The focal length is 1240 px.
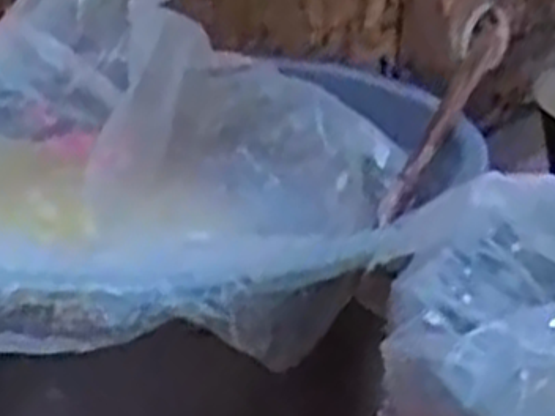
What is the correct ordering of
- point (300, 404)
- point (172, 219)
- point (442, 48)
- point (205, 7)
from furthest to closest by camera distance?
point (442, 48) → point (205, 7) → point (172, 219) → point (300, 404)

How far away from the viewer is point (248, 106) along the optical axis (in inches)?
36.35

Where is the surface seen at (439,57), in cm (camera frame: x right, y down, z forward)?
(21.5, -20.1, 168.8)

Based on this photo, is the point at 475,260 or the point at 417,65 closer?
the point at 475,260

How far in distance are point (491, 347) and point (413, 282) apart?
0.270 feet

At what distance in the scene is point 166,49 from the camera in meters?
0.906

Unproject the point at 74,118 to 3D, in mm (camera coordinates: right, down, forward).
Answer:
(-151, -66, 922)

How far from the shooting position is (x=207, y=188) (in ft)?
2.885

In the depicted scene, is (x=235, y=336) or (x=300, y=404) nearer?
(x=235, y=336)

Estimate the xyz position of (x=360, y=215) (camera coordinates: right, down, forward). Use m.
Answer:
(0.057, 0.005, 0.862)

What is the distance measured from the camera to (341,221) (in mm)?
862

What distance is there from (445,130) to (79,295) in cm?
31.5

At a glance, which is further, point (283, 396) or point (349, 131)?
point (349, 131)

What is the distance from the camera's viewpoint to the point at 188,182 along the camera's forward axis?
2.861ft

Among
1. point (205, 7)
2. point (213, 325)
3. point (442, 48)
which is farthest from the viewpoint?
point (442, 48)

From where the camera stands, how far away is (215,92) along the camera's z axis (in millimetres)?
925

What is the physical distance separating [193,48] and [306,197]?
0.474ft

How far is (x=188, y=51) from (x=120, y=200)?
0.588 ft

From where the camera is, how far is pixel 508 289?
0.649 meters

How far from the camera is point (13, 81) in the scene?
3.103ft

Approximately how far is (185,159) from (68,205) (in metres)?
0.136

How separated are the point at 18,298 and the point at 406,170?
1.058 feet

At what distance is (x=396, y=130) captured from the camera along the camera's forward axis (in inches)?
34.96
